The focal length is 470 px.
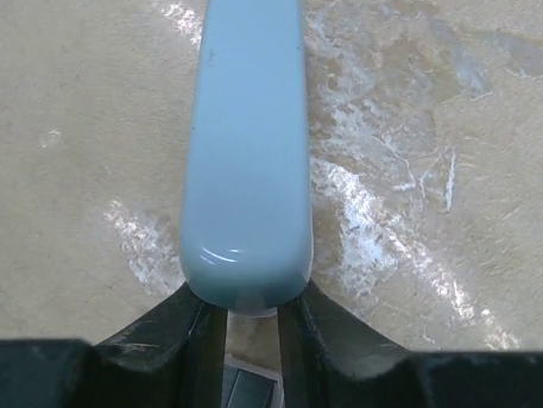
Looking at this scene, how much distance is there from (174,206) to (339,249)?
2.45 inches

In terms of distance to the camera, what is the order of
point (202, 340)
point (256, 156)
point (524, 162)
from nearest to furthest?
point (202, 340), point (256, 156), point (524, 162)

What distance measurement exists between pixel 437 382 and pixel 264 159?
7.8 cm

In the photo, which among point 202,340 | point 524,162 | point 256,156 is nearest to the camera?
point 202,340

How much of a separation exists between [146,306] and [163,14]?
0.361ft

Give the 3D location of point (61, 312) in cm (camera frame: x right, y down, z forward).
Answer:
(-8.0, 4.1, 17.3)

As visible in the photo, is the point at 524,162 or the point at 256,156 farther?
the point at 524,162

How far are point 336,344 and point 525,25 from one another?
0.482ft

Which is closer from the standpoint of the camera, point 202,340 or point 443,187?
point 202,340

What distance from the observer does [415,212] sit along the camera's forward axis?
166 mm

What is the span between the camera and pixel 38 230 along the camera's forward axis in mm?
176

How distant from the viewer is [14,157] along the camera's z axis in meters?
0.178

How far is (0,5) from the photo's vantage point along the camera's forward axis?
182 mm

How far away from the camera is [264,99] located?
0.113 metres

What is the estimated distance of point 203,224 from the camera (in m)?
0.099

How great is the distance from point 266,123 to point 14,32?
0.132 m

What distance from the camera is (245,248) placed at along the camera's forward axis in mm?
96

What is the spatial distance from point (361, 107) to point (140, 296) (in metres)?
0.106

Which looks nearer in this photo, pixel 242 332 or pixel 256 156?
pixel 256 156

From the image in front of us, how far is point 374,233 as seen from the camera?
0.167 m

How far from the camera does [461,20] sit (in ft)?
0.553

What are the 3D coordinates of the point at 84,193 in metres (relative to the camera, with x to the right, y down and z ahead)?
(-0.071, -0.004, 0.175)

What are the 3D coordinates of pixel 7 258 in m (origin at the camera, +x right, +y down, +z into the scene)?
(-0.102, 0.021, 0.176)
